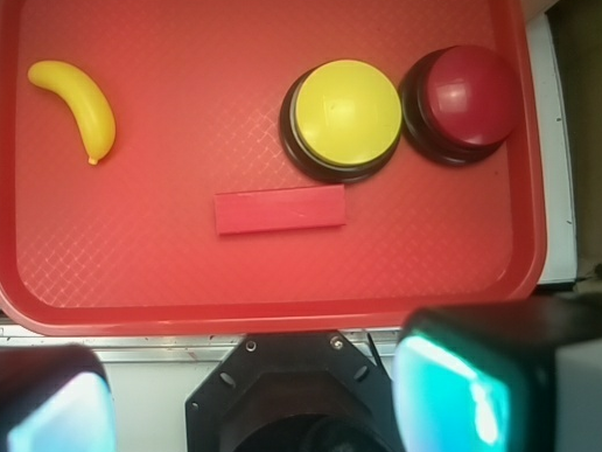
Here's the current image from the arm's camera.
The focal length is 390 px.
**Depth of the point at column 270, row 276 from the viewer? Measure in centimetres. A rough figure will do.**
29

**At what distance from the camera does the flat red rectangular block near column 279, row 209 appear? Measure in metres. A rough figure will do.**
0.29

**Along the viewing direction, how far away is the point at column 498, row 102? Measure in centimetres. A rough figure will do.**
29

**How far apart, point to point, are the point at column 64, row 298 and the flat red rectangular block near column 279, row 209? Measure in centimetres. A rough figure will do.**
18

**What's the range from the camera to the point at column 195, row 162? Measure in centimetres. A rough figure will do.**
29

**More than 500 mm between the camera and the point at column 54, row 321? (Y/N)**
N

